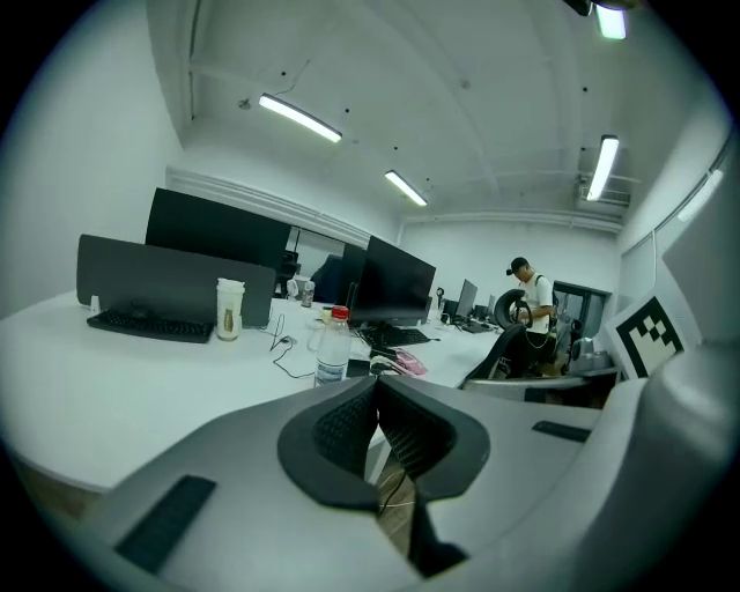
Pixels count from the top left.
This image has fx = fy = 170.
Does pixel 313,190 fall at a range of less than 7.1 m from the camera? Yep
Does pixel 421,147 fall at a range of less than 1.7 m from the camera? Nope
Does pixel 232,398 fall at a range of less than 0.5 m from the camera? Yep
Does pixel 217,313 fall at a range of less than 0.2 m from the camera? Nope
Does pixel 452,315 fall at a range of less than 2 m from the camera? Yep
